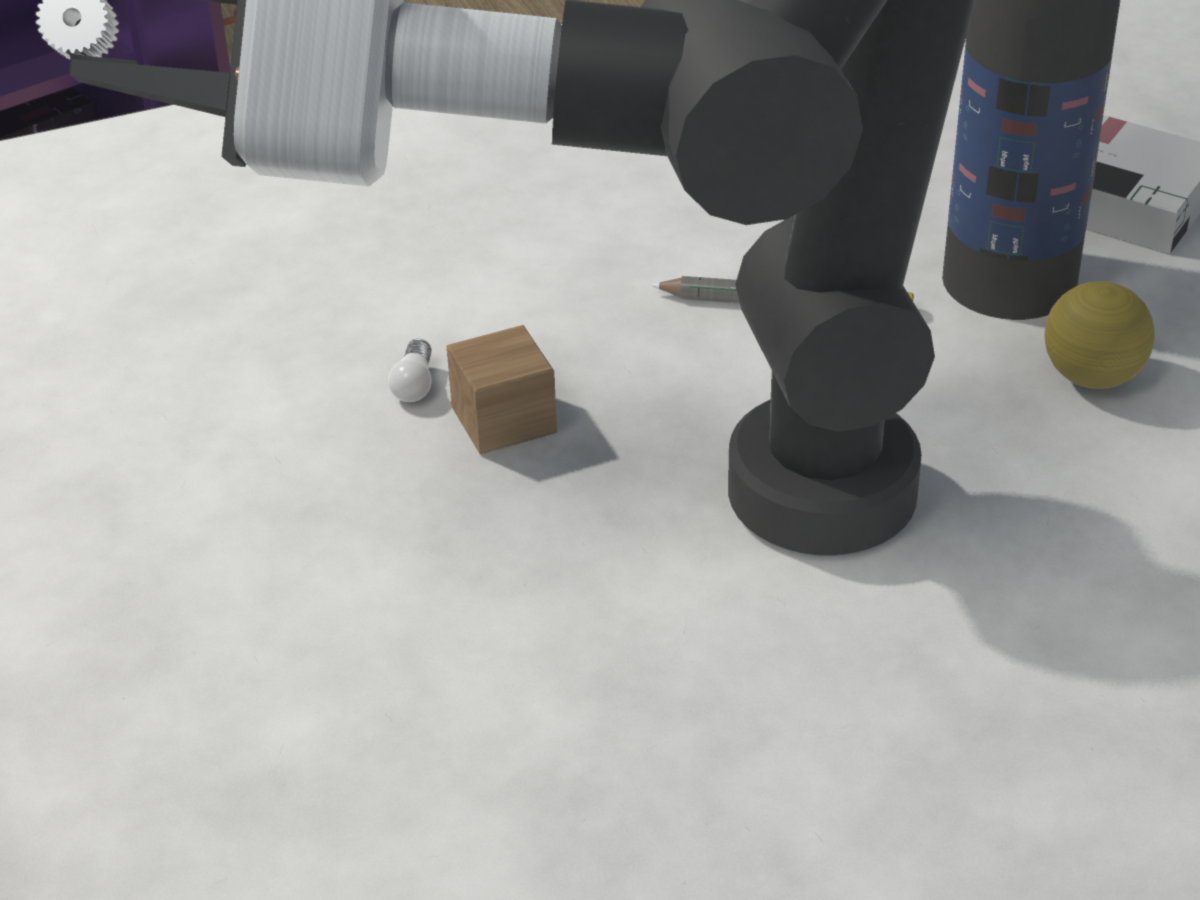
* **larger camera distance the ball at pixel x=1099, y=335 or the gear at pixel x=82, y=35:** the ball
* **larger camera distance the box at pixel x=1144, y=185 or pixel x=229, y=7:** pixel x=229, y=7
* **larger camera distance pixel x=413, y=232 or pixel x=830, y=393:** pixel x=413, y=232
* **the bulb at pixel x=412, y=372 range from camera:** 44.1 in
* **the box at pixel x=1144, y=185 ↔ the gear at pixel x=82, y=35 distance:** 26.1 in
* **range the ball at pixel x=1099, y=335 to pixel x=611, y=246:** 11.7 in
